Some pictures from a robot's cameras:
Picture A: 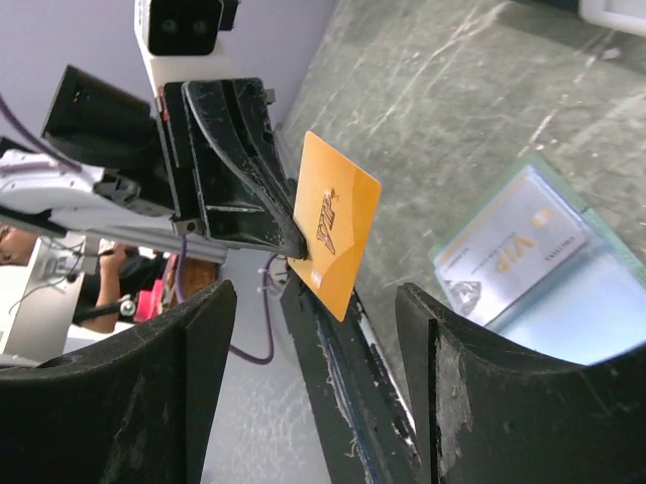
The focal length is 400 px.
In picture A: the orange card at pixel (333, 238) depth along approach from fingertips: 4.1 cm
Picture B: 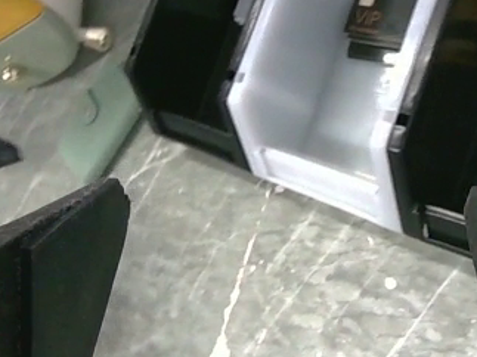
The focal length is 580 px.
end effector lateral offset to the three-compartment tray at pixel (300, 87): 1.0 cm left
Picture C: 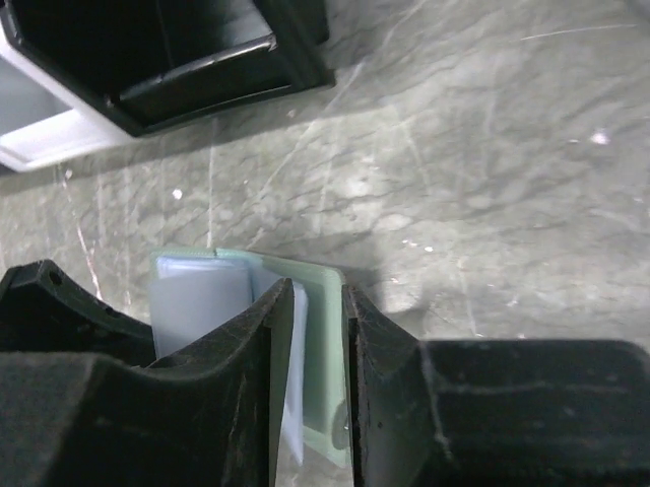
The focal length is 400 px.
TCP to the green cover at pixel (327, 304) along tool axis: 2.2 cm
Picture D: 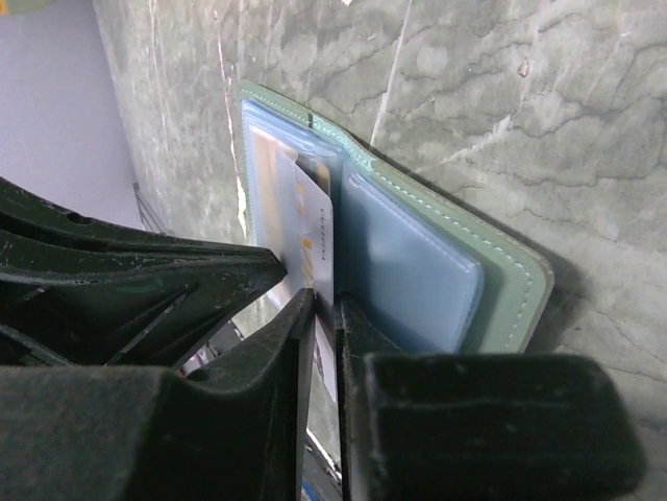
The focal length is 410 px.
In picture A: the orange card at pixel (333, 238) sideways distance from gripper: 0.4 cm right
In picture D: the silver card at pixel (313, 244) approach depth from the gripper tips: 1.1 cm
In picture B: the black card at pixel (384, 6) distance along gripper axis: 23.1 cm
